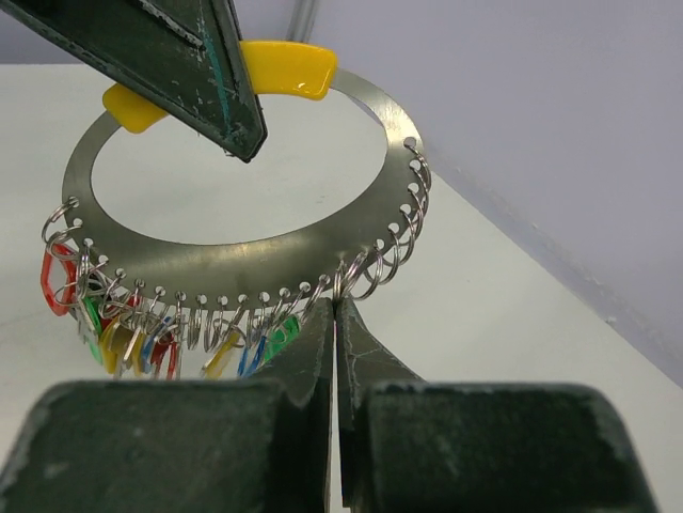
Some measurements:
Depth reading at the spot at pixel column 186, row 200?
45.6cm.
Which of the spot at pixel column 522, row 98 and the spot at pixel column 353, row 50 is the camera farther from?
The spot at pixel column 353, row 50.
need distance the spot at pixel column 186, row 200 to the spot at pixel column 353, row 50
46.6cm.
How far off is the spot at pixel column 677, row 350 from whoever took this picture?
55.4cm.
